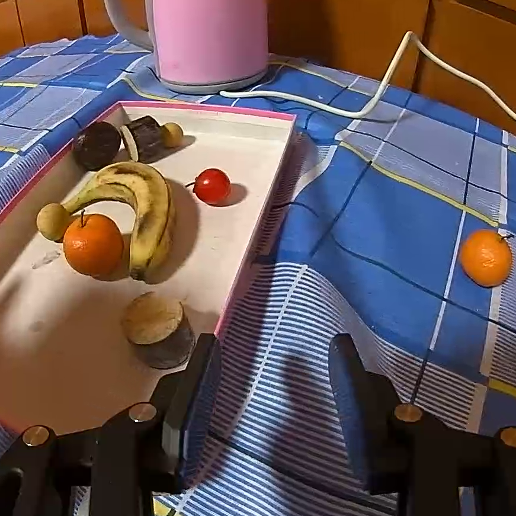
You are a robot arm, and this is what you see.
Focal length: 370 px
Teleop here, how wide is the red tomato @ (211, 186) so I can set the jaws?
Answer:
The width across the red tomato @ (211, 186) works out to 25 millimetres.
